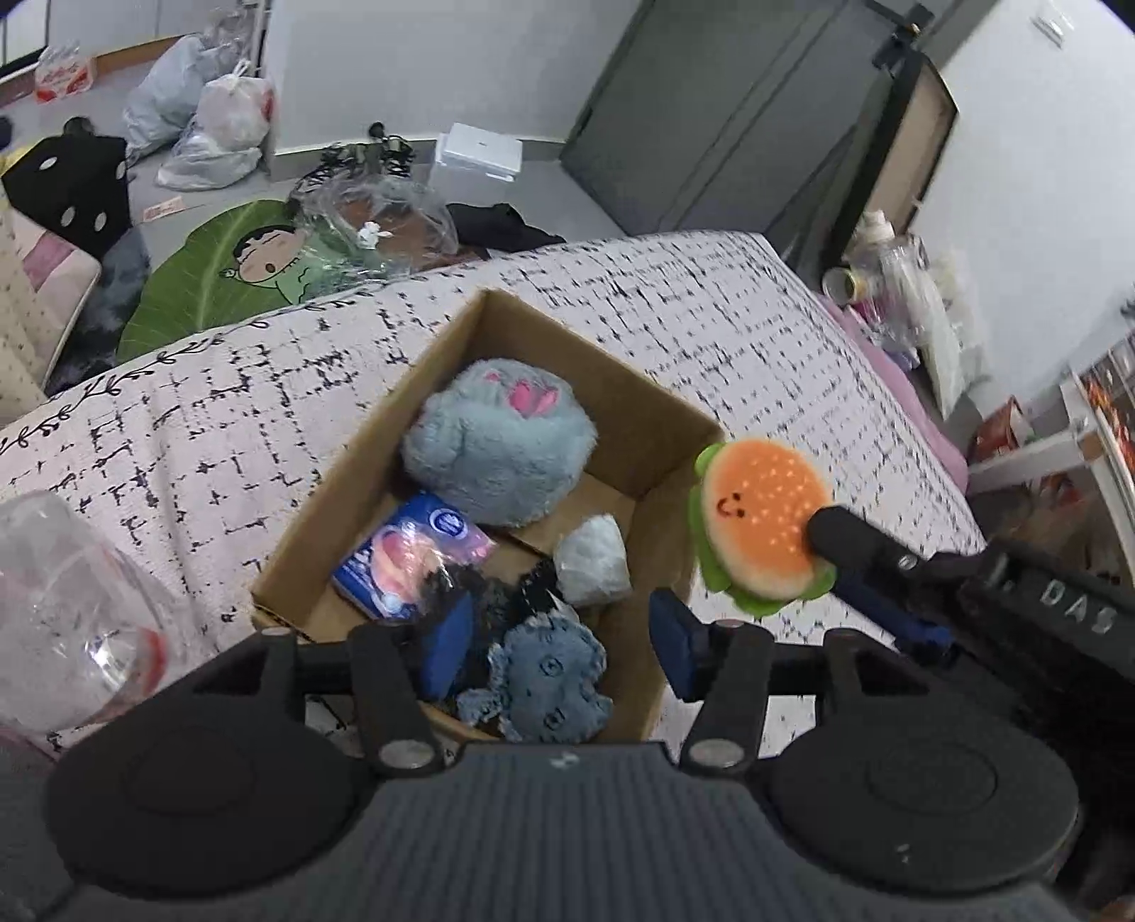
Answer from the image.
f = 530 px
Which is nearer to the camera, would you say: the large grey-blue plush at 502,443 or the small blue plush at 550,664? Return JSON. -> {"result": "small blue plush"}
Is the width of the large grey-blue plush at 502,443 above 0.2 m? Return JSON. -> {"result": false}
How much distance separates the camera from the blue packet (m)? Return JSON. -> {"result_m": 0.253}
